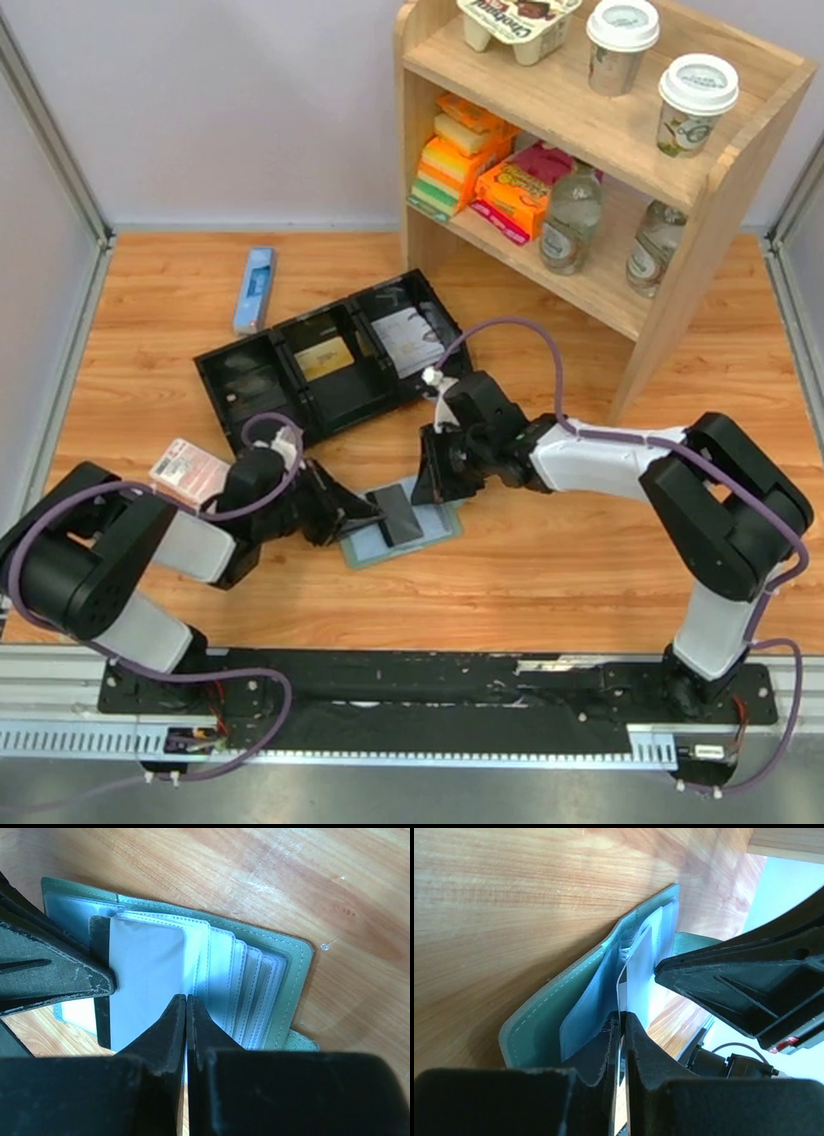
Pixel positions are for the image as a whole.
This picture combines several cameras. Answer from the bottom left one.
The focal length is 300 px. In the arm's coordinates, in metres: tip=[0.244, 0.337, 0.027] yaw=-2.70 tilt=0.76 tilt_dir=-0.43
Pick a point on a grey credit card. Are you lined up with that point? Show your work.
Grey credit card: pixel (145, 975)
Spot straight below the gripper: (192, 991)
Offset right in the picture ≈ -0.019 m
Offset up in the picture ≈ 0.010 m
Picture right, in the arm's axes = (cos(yaw), sin(yaw)) = (cos(-2.70), sin(-2.70)) = (-0.904, -0.427)
Picture up, in the arm's axes = (-sin(yaw), cos(yaw)) = (0.427, -0.904)
Move = offset right * picture right + offset up * picture up = -0.019 * (-0.904, -0.427) + 0.010 * (0.427, -0.904) = (0.021, -0.001) m
Goal = tip + move = (0.244, 0.337) + (0.021, -0.001) = (0.265, 0.336) m
Distance to move = sqrt(0.021^2 + (-0.001)^2) = 0.021 m
Lined up (within 0.02 m)? 0.021 >= 0.02, so no
